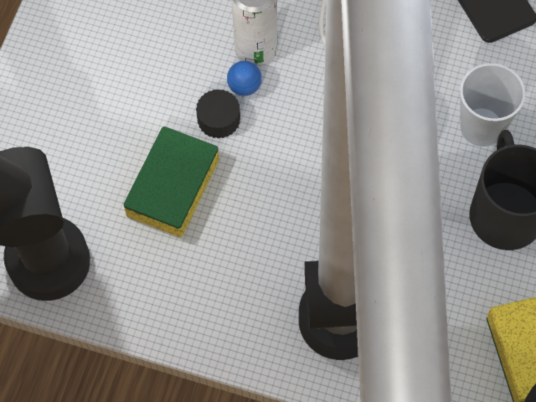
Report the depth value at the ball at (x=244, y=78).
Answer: 5.2 feet
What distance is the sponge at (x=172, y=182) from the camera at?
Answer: 5.1 feet
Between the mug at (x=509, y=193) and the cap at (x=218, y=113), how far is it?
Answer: 1.2 feet
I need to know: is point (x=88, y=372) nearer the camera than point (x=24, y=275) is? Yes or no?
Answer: no
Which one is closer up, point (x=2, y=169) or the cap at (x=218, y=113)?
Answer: point (x=2, y=169)
